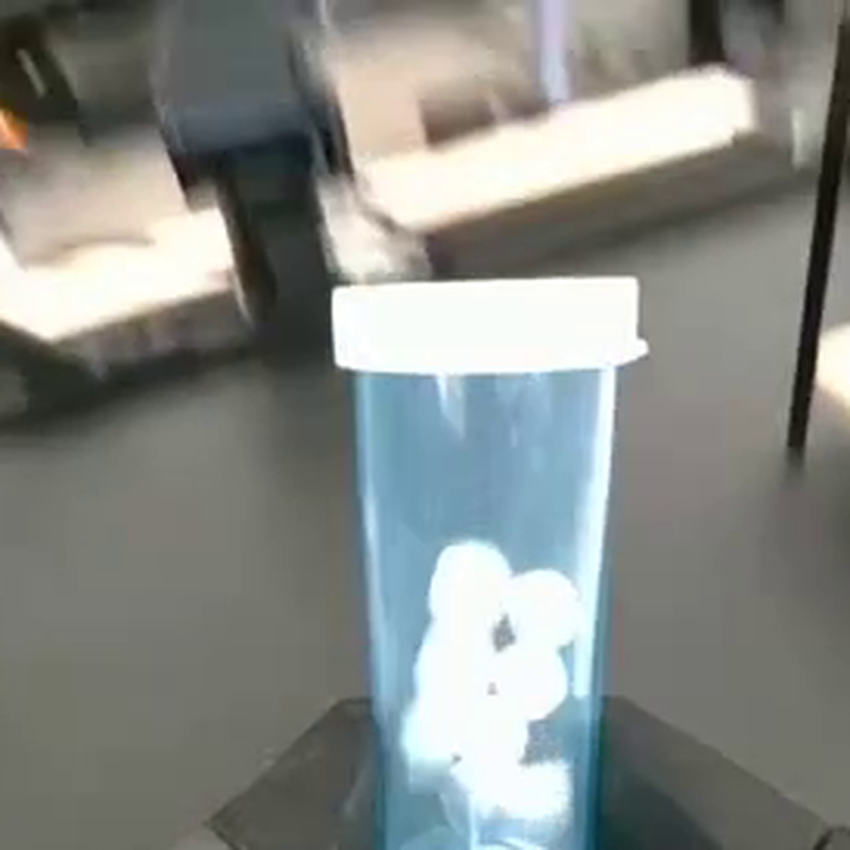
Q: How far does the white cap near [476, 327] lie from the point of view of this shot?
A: 8.2 cm.
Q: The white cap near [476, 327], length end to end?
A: 2.6 cm.
